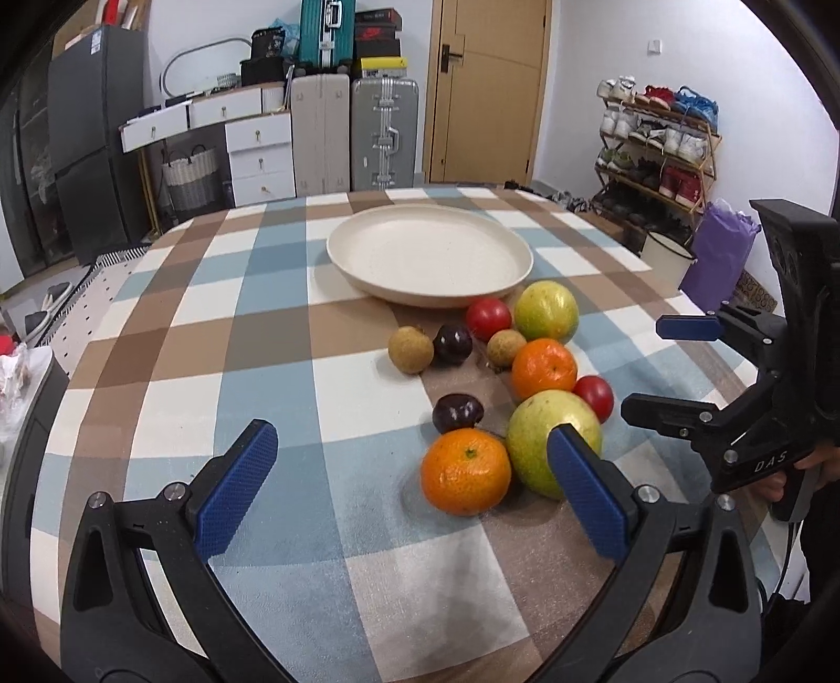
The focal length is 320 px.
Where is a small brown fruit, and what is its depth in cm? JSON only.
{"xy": [409, 347], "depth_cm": 21.9}
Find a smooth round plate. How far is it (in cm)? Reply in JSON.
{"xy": [415, 255], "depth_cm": 34.8}
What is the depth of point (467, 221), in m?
0.415
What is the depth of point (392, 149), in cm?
159.9
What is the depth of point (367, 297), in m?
0.304
